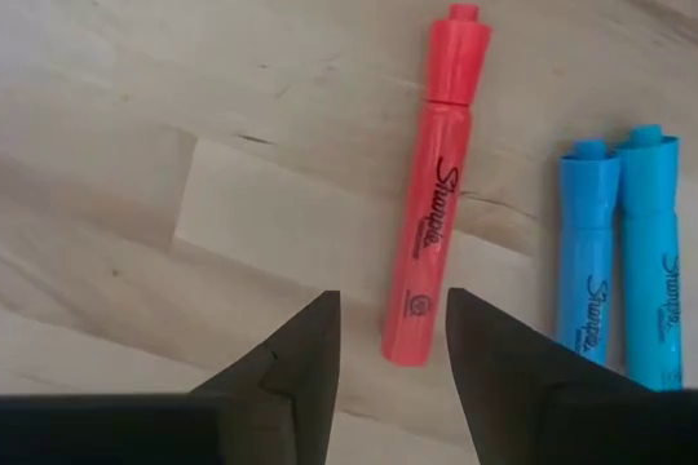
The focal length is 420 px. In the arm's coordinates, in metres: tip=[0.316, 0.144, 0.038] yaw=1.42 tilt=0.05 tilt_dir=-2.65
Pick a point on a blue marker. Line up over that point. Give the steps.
Blue marker: pixel (588, 169)
Going straight down, the gripper lands at: (389, 241)
Gap right in the image ≈ 0.063 m
Gap up in the image ≈ 0.030 m
Image right, in the arm's axes = (cos(yaw), sin(yaw)) = (cos(1.42), sin(1.42)) = (0.150, 0.989)
Image up, in the arm's axes = (-sin(yaw), cos(yaw)) = (-0.989, 0.150)
Move = gap right × image right + gap up × image up = 0.063 × (0.150, 0.989) + 0.030 × (-0.989, 0.150) = (-0.020, 0.067) m
New position = tip + move = (0.316, 0.144) + (-0.020, 0.067) = (0.296, 0.211) m
Length of the move = √((-0.020)² + 0.067²) = 0.070 m
Lined up before moving (within 0.02 m)? 0.070 ≥ 0.02, so no
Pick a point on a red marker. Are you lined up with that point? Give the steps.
Red marker: pixel (459, 36)
Going straight down, the gripper lands at: (389, 241)
Gap right in the image ≈ 0.019 m
Gap up in the image ≈ 0.069 m
Image right, in the arm's axes = (cos(yaw), sin(yaw)) = (cos(1.42), sin(1.42)) = (0.150, 0.989)
Image up, in the arm's axes = (-sin(yaw), cos(yaw)) = (-0.989, 0.150)
Move = gap right × image right + gap up × image up = 0.019 × (0.150, 0.989) + 0.069 × (-0.989, 0.150) = (-0.065, 0.029) m
New position = tip + move = (0.316, 0.144) + (-0.065, 0.029) = (0.251, 0.173) m
Length of the move = √((-0.065)² + 0.029²) = 0.071 m
Lined up (within 0.02 m)? 0.071 ≥ 0.02, so no
